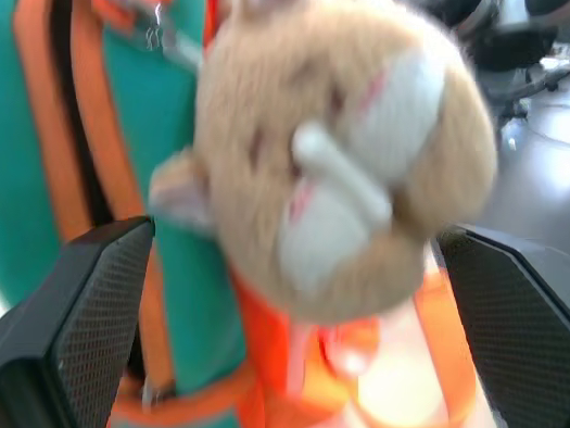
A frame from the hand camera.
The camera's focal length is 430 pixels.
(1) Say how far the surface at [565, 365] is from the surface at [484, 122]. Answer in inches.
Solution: Best guess: 2 in.
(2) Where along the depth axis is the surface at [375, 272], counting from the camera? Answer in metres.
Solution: Around 0.09 m.
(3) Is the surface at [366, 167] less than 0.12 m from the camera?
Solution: Yes
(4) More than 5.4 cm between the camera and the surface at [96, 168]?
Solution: Yes
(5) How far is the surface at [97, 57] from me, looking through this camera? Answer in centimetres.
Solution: I'd say 10 cm.
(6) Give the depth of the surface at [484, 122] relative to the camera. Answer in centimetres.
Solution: 9 cm from the camera.
